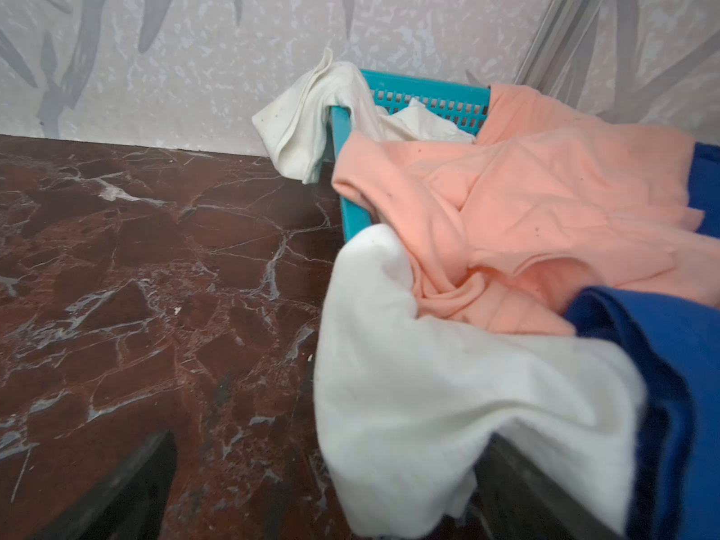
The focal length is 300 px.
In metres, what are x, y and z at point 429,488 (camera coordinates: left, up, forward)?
(-0.019, -0.059, 0.091)

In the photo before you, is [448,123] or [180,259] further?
[448,123]

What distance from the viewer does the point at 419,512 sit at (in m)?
0.093

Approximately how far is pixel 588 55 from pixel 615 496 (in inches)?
17.43

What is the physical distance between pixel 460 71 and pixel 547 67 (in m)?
0.098

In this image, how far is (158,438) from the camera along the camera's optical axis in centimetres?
8.1

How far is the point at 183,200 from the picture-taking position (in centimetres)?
29.1

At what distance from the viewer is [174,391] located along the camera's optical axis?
0.170 m

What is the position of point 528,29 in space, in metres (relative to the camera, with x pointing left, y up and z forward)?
(-0.199, 0.273, 0.401)

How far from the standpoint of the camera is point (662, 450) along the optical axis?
0.275 ft

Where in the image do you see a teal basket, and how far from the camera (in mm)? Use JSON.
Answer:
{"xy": [428, 96], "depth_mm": 362}

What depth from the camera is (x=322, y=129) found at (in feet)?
0.813

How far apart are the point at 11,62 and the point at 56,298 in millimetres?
316

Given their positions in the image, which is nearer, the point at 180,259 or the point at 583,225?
the point at 583,225

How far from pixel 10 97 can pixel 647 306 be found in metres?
0.583

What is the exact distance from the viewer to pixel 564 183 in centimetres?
21.2

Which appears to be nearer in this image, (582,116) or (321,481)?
(321,481)

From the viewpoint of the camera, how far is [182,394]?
0.170 meters
